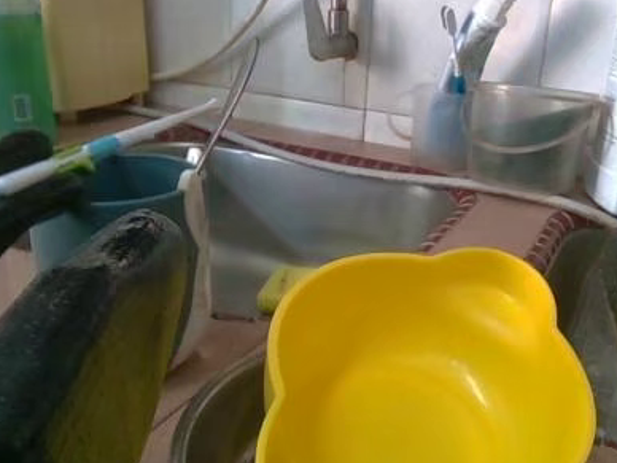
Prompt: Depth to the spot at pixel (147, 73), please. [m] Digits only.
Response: 0.846

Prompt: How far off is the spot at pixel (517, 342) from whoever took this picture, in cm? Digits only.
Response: 24.6

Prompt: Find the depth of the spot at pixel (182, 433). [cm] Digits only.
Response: 23.8

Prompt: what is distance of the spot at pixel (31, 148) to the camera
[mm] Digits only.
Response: 254

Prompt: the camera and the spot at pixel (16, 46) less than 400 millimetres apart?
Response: no

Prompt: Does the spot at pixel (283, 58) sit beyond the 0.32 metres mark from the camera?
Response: yes

